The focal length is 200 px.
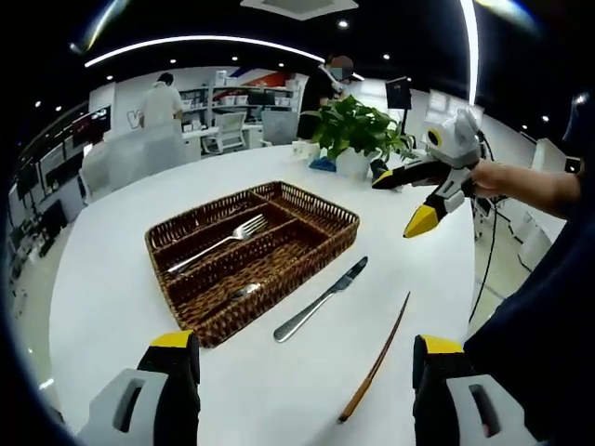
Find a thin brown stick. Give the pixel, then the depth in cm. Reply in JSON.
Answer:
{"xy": [375, 362], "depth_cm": 19.7}

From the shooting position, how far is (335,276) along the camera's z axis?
31.1 cm

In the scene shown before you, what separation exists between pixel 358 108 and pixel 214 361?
0.80m

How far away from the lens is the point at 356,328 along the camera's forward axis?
0.778 ft

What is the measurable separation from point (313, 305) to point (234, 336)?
0.377ft

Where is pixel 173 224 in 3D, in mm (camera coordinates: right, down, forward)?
(-262, -31, 316)

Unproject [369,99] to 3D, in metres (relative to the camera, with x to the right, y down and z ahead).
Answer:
(1.529, -3.512, 3.821)

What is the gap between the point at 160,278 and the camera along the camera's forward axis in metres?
0.20

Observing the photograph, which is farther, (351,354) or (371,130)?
(371,130)

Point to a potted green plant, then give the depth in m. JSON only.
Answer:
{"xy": [358, 125], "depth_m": 0.554}

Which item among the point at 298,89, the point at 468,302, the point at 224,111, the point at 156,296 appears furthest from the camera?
the point at 298,89

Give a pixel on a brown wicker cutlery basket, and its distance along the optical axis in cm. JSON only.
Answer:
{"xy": [279, 286], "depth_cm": 24.5}

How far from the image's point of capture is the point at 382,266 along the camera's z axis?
34.1 centimetres

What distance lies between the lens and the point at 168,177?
0.64 m

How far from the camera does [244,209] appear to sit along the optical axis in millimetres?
423

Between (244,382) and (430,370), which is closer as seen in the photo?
(430,370)

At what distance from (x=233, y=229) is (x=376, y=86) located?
538.5 cm

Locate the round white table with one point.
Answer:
[121,279]

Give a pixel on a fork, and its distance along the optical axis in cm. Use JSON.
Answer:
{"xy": [216, 243], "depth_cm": 32.3}

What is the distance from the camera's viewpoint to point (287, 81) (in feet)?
12.59

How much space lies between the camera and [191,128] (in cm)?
287.4

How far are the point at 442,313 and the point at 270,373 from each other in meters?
0.28
